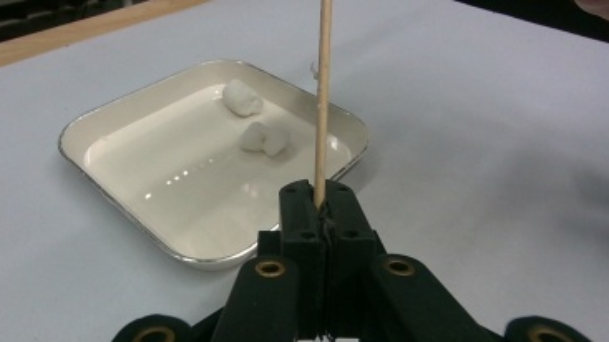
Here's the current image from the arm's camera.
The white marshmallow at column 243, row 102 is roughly 21mm across.
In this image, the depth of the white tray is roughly 237mm.
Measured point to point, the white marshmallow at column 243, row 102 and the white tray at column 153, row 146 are 70mm apart.
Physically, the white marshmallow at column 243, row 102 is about 31mm in length.
